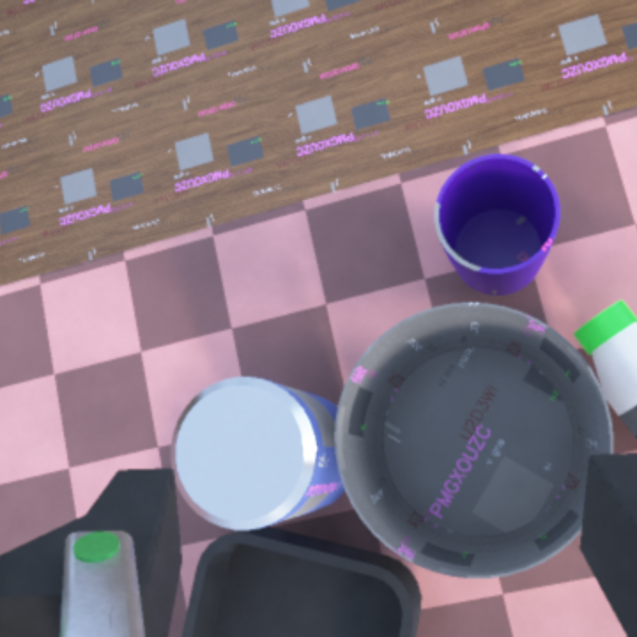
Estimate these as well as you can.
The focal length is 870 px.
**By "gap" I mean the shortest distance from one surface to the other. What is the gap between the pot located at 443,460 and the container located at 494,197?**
0.017 meters

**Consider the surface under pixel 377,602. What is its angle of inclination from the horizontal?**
0 deg

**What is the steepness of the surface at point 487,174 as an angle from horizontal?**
88 deg

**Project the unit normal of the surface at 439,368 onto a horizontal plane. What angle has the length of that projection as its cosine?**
89 deg

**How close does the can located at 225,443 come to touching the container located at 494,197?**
0.095 meters

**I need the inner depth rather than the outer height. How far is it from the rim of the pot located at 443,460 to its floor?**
0.096 meters

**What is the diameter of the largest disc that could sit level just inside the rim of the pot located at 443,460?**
0.116 meters

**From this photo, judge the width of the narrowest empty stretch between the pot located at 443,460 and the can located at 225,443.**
0.005 meters

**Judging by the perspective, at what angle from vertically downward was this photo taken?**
15 deg

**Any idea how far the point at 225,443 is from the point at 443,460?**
0.145 meters

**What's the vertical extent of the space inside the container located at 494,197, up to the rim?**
0.076 meters

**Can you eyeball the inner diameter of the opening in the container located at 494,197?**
0.053 meters

